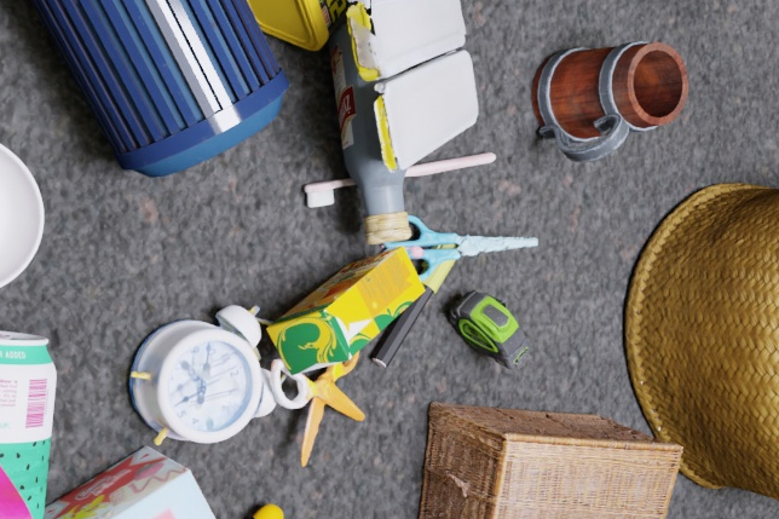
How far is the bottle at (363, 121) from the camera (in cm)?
83.7
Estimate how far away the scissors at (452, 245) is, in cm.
90.8
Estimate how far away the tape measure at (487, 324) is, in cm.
91.8
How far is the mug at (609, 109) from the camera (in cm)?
92.8
